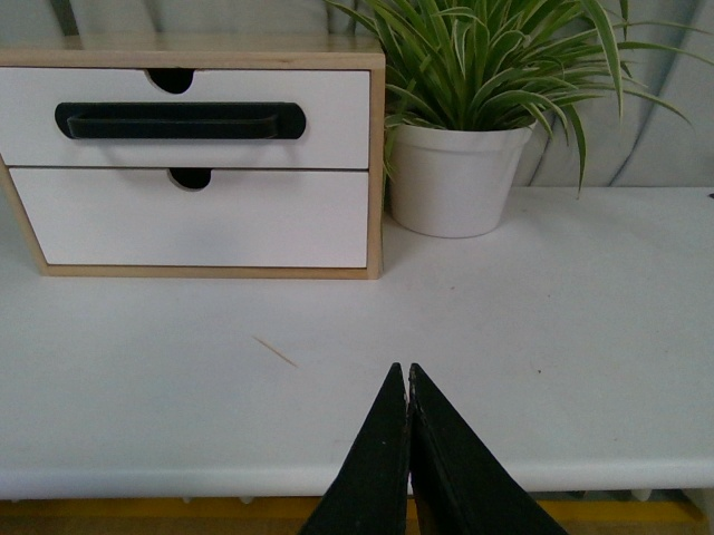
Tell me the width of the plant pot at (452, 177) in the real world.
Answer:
137mm
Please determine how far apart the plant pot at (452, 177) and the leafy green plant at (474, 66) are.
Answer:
113mm
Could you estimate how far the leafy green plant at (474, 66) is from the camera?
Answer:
446mm
